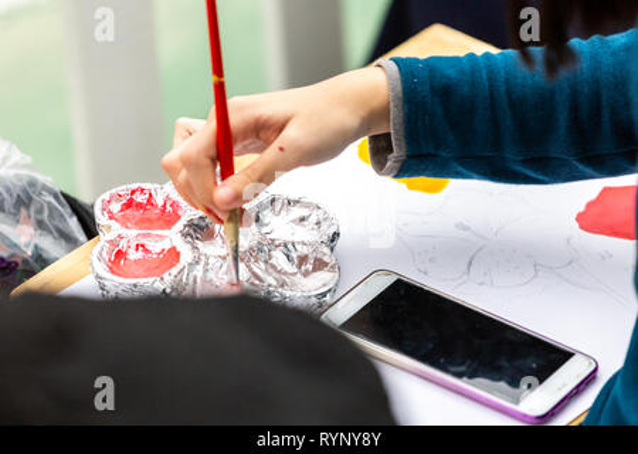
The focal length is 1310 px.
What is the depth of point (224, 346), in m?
0.404
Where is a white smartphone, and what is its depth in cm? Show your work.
Position in the image: (461, 345)
Opposite edges: (339, 300), (577, 390)
Size in pixels = sqrt((577 - 339)^2 + (390 - 300)^2) = 254 px
Physical size ≈ 13.5 cm
Depth = focal length * physical size / size in pixels = 1310 * 13.5 / 254 = 69.6 cm
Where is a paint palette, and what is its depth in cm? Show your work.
Position in the image: (199, 248)
Opposite edges: (102, 240), (338, 263)
Size in pixels = sqrt((338 - 102)^2 + (263 - 240)^2) = 237 px
Physical size ≈ 13.7 cm
Depth = focal length * physical size / size in pixels = 1310 * 13.7 / 237 = 75.7 cm
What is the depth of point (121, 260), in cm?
75.6
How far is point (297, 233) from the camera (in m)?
0.774
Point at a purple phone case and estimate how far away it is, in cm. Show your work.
Position in the image: (482, 397)
Opposite edges: (340, 298), (564, 403)
Size in pixels = sqrt((564 - 340)^2 + (403 - 298)^2) = 247 px
Physical size ≈ 12.6 cm
Depth = focal length * physical size / size in pixels = 1310 * 12.6 / 247 = 66.8 cm
